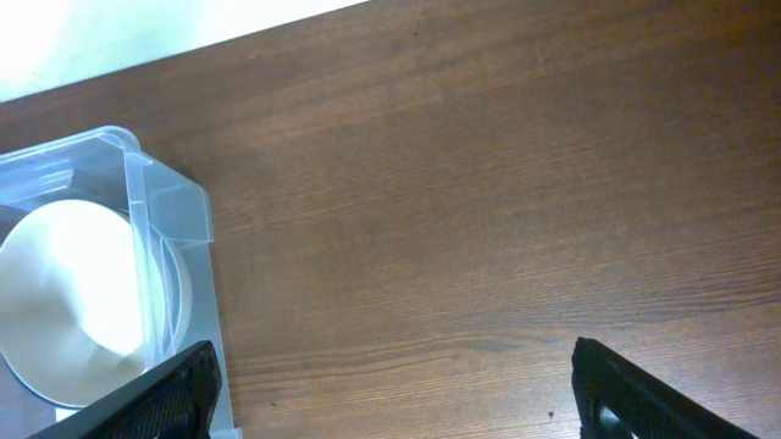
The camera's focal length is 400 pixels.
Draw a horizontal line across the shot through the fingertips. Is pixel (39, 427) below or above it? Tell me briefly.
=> In the shot, pixel (39, 427) is below the fingertips.
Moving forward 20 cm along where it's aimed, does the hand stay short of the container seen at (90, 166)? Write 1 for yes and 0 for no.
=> 1
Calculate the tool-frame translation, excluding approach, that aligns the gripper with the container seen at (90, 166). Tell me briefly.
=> Move 29.0 cm left and 4.1 cm down.
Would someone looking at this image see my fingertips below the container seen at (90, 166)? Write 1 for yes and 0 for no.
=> 1.
